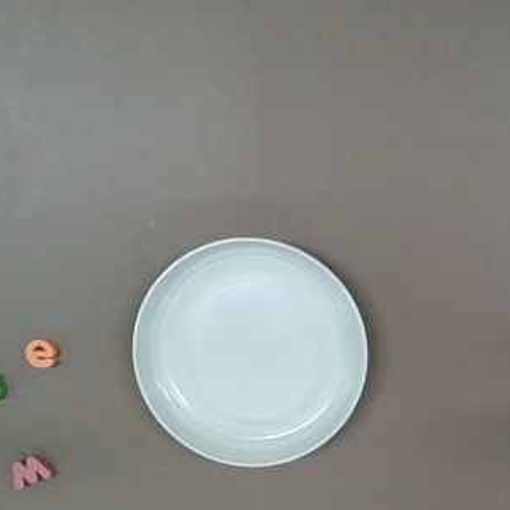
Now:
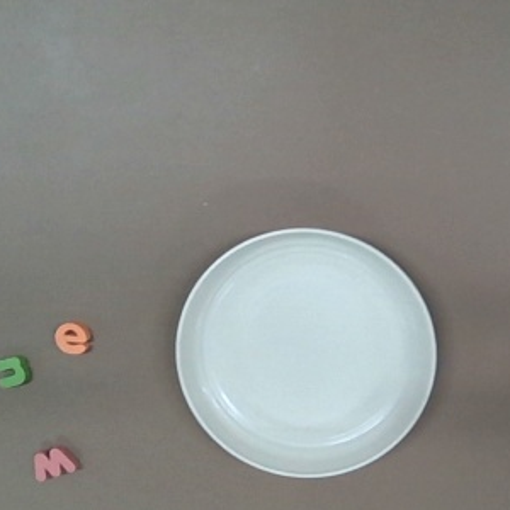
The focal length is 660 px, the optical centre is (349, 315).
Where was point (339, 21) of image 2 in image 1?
[258, 55]
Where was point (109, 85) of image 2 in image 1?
[61, 125]
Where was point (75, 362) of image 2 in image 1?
[45, 376]
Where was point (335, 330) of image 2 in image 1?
[277, 329]
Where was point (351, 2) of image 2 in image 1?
[267, 38]
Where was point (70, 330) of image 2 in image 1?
[38, 346]
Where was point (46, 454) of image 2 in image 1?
[23, 463]
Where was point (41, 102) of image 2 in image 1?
[2, 144]
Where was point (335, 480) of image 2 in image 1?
[289, 469]
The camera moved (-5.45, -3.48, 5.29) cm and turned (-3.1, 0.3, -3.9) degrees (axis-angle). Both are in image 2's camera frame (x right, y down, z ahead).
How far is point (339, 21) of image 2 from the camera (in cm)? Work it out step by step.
In image 1: (258, 55)
Lens distortion: small
Corrected for the turn = (258, 55) rotated by (3.1, -0.3, 3.9) degrees = (272, 7)
Disparity in x = 272 - 339 = -67 px
Pixels from centre = 272 - 349 = -77 px
Depth = (focal length * move right - pixels from centre * move ahead) / disparity = (660 * (-5.45) - (-77) * 5.29) / (-67) = (-3597 - (-407.33)) / (-67) = -3189.67 / (-67) = 47.6 cm
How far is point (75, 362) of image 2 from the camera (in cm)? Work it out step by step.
In image 1: (45, 376)
Lens distortion: small
Corrected for the turn = (45, 376) rotated by (3.1, -0.3, 3.9) degrees = (39, 319)
Disparity in y = 319 - 362 = -43 px
Pixels from centre = 319 - 315 = 4 px
Depth = (focal length * move down - pixels from centre * move ahead) / disparity = (660 * (-3.48) - 4 * 5.29) / (-43) = (-2296.8 - 21.16) / (-43) = -2317.96 / (-43) = 53.9 cm
